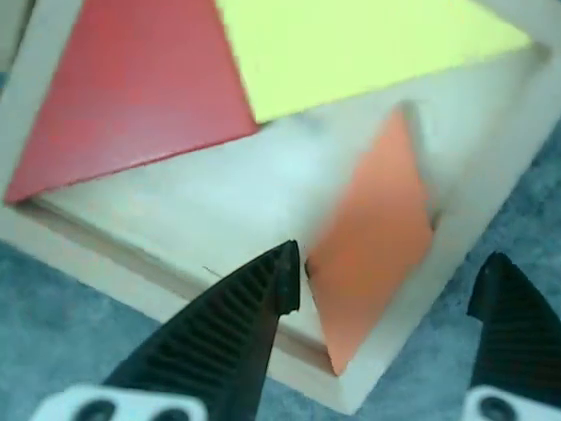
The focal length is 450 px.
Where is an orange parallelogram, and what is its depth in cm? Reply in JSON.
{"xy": [376, 243], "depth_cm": 13.3}
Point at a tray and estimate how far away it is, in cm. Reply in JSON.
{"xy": [560, 74], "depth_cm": 11.7}
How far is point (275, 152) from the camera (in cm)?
13.0
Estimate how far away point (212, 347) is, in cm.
8.9
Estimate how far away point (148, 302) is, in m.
0.134
